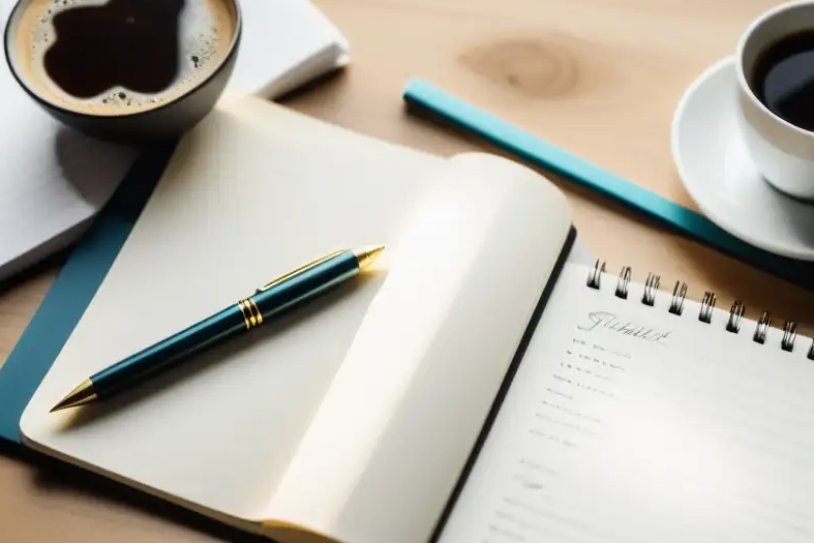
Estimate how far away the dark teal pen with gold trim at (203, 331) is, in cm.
58.3
